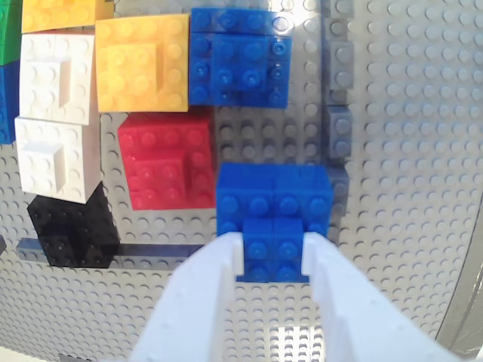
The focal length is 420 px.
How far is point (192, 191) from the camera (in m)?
0.14
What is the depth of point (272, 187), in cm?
12.0
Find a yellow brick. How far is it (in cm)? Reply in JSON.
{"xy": [142, 62], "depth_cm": 11.2}
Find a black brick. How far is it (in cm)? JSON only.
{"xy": [72, 222], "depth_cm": 14.7}
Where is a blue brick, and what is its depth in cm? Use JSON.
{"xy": [270, 196], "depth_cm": 11.9}
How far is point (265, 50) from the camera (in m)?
0.11
